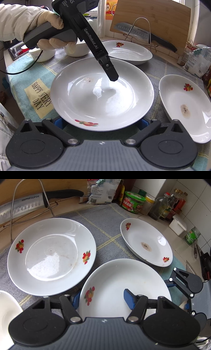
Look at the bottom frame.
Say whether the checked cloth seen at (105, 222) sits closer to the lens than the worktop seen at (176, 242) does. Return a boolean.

true

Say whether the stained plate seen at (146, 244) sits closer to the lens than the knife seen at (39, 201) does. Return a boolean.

false

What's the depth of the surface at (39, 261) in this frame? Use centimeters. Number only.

16.5

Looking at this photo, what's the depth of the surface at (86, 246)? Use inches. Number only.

7.5

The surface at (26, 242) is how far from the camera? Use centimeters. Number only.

16.4

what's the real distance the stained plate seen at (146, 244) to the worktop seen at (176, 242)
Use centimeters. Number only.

27.6

